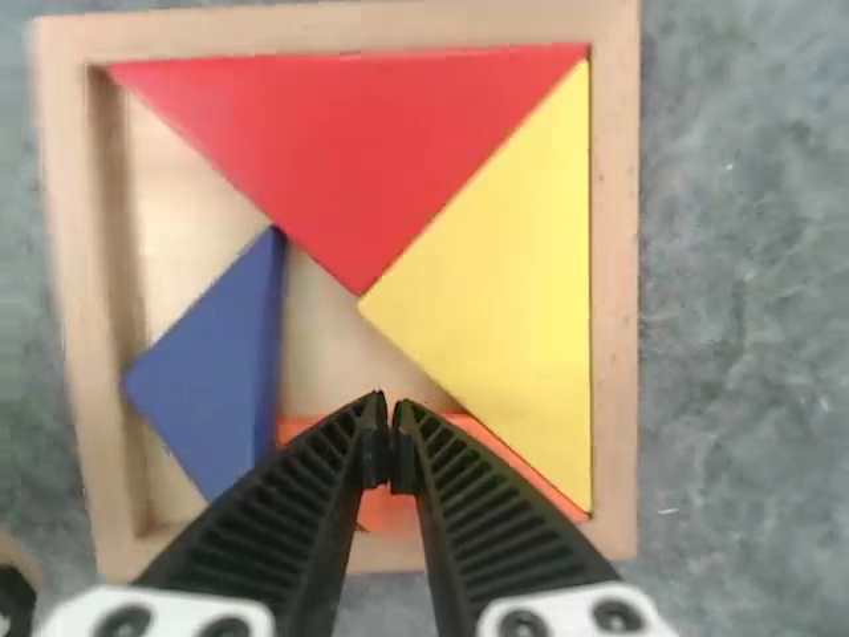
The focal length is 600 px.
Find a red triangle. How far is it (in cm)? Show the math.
Position in the image: (360, 147)
Edge pixels: (348, 55), (358, 294)
Span in pixels = √((358 - 348)² + (294 - 55)²) = 239 px
True span ≈ 4.8 cm
Depth = focal length · true span / span in pixels = 600 · 4.8 / 239 = 12.1 cm
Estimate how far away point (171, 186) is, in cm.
13.1
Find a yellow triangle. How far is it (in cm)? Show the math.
Position in the image: (511, 320)
Edge pixels: (371, 288), (589, 286)
Span in pixels = √((589 - 371)² + (288 - 286)²) = 218 px
True span ≈ 4.6 cm
Depth = focal length · true span / span in pixels = 600 · 4.6 / 218 = 12.7 cm
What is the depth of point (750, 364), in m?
0.14
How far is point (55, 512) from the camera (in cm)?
14.1
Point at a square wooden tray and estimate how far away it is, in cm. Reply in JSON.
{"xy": [613, 266], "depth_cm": 12.6}
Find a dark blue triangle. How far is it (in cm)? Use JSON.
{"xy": [214, 378], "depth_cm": 12.8}
